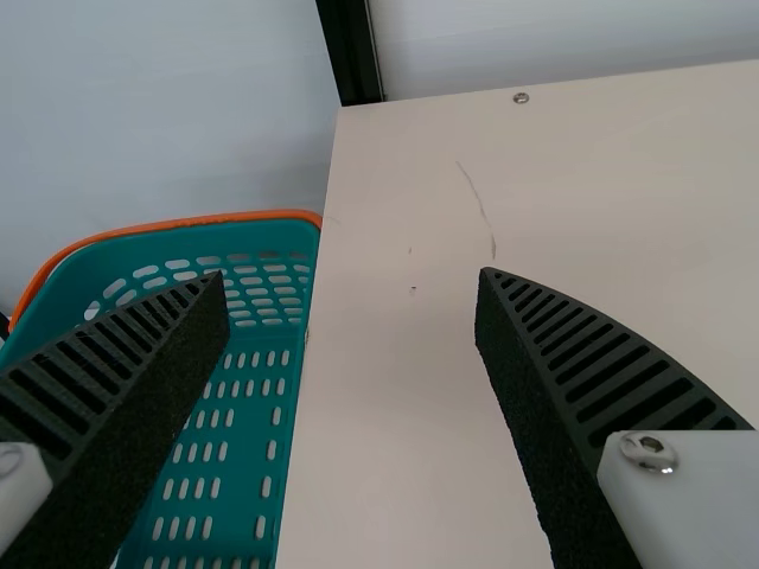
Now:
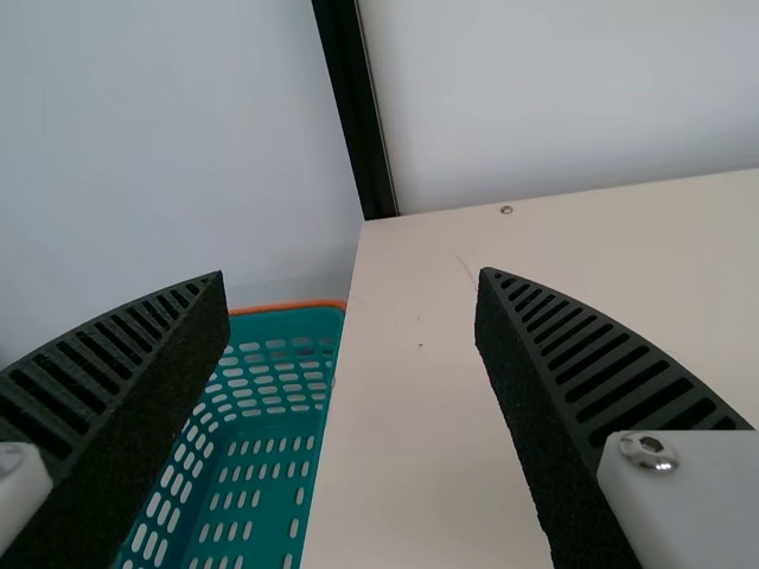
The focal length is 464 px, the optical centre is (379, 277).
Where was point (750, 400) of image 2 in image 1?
out of view
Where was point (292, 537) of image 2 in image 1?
[270, 459]
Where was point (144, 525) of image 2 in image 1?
hidden
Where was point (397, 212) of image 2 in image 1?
[383, 95]
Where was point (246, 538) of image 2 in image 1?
[222, 459]
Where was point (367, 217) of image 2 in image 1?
[344, 102]
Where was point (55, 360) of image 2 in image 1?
on the gripper
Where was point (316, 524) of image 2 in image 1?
[290, 520]
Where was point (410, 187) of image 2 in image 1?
[399, 62]
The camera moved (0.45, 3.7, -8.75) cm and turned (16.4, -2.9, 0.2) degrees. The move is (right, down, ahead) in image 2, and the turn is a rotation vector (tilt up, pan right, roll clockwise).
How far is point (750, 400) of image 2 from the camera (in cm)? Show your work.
Match in image 1: out of view, so can't triangulate
Depth by eye ≈ 29.2 cm
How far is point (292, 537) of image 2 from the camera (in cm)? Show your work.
Match in image 1: (270, 459)
Lens distortion: small
Corrected for the turn = (270, 459) rotated by (-16.4, 2.9, -0.2) degrees = (279, 634)
Disparity in y = 634 - 537 = 97 px
Pixels from centre = 634 - 277 = 357 px
Depth = (focal length · move down - pixels from centre · move ahead) / disparity = (464 · 3.7 - 357 · (-8.75)) / 97 = (1716.8 - (-3123.75)) / 97 = 4840.55 / 97 = 49.9 cm
